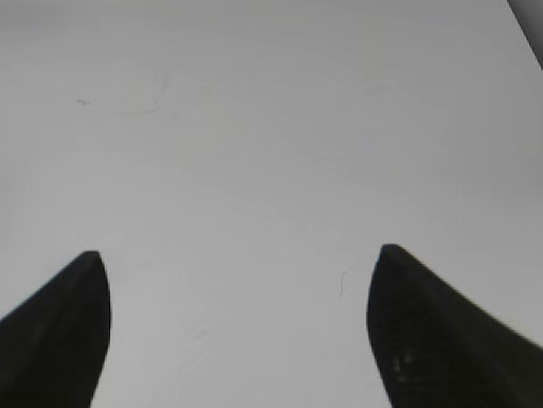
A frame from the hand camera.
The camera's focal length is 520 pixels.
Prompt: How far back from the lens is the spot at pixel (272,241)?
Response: 0.360 meters

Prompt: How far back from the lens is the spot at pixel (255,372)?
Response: 0.311 meters

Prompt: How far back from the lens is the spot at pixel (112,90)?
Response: 0.434 meters

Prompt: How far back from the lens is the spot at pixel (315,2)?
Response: 0.515 meters

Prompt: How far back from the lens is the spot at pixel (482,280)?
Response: 0.353 meters

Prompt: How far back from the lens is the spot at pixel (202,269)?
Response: 0.346 meters

